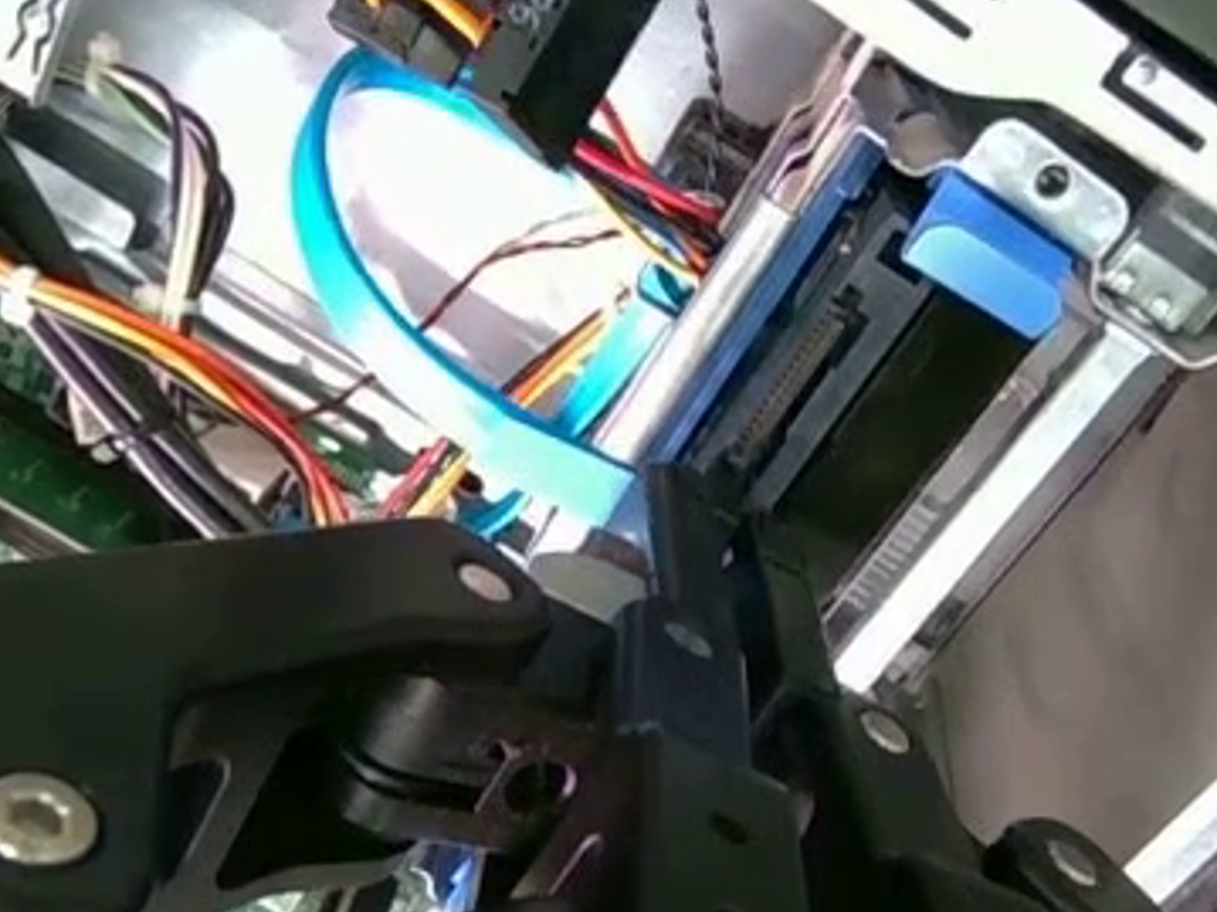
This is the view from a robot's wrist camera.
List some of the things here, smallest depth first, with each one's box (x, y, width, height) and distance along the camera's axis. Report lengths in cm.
1. blue flat cable: [461, 264, 227, 275]; 21.4 cm
2. black cable bundle: [115, 68, 122, 230]; 25.0 cm

